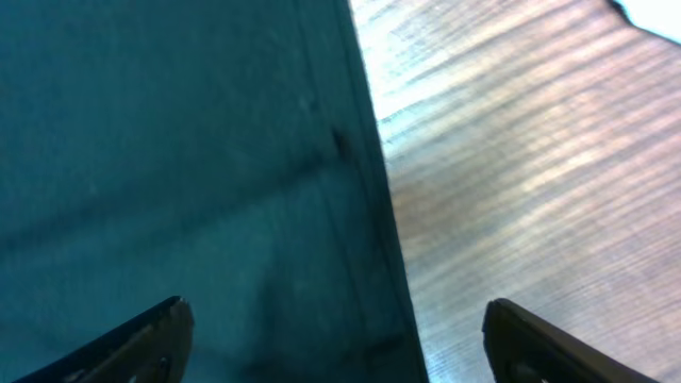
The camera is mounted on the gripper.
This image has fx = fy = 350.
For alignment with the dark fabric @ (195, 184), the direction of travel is left.
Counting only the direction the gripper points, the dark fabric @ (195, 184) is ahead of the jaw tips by 80 mm.
